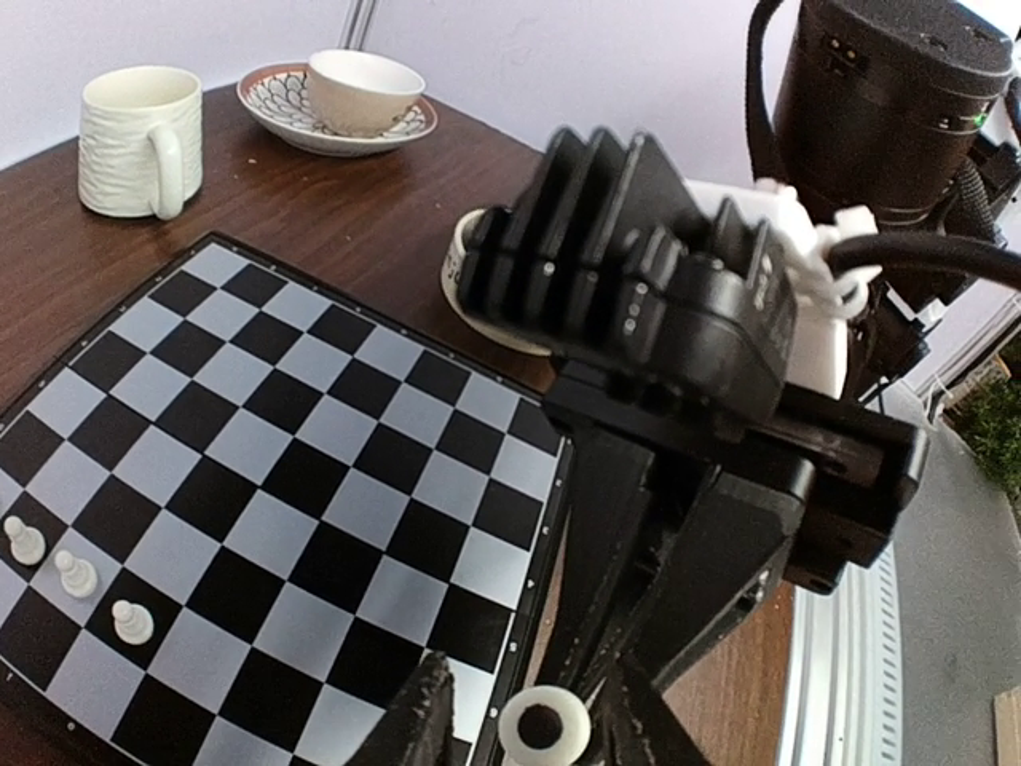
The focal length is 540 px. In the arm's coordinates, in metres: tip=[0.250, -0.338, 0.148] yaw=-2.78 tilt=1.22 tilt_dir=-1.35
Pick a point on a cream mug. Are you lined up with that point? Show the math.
Cream mug: at (139, 142)
Where the gripper would land if lowered straight down: (415, 744)
Gap right in the image ≈ -0.251 m
Gap up in the image ≈ 0.274 m
Image right, in the arm's axes = (cos(yaw), sin(yaw)) = (cos(-2.78), sin(-2.78)) = (-0.935, -0.354)
Image up, in the arm's axes = (-sin(yaw), cos(yaw)) = (0.354, -0.935)
Move = gap right × image right + gap up × image up = -0.251 × (-0.935, -0.354) + 0.274 × (0.354, -0.935) = (0.332, -0.167) m
New position = tip + move = (0.250, -0.338) + (0.332, -0.167) = (0.582, -0.505) m
Distance to move = √(0.332² + (-0.167)²) = 0.372 m
Lined up (within 0.02 m)? 0.372 ≥ 0.02, so no
